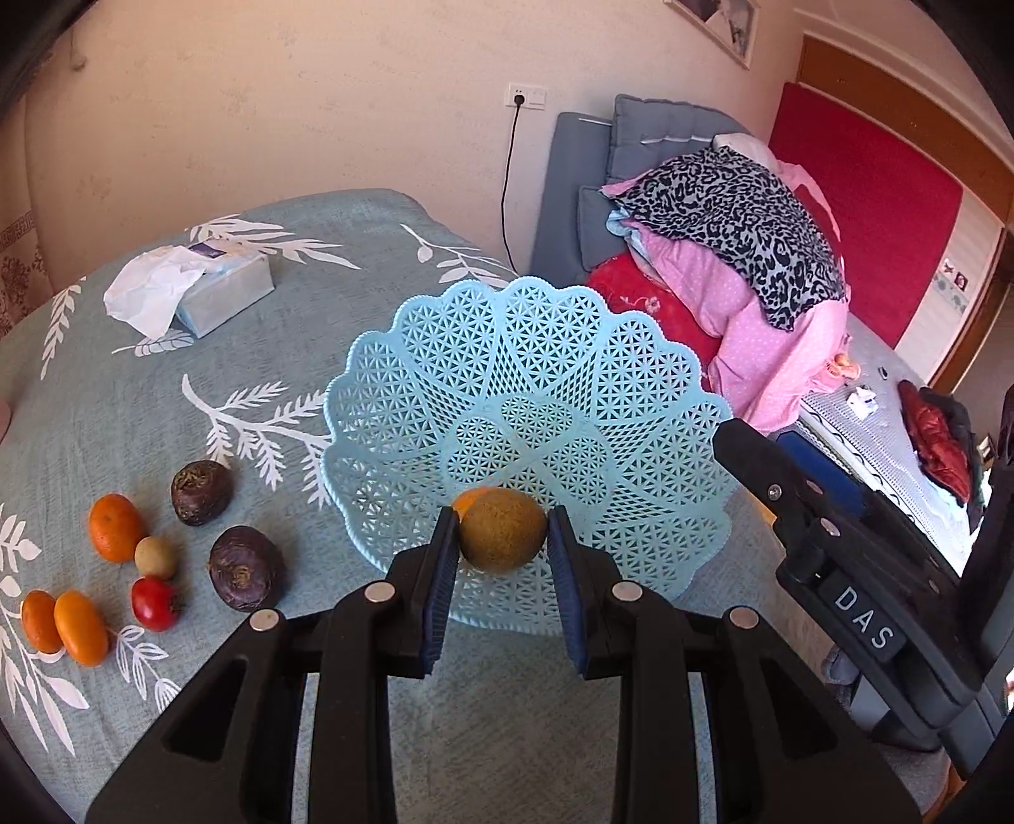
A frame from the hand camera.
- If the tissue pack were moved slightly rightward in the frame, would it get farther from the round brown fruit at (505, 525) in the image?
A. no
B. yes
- A.
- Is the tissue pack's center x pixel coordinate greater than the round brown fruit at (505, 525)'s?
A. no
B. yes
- A.
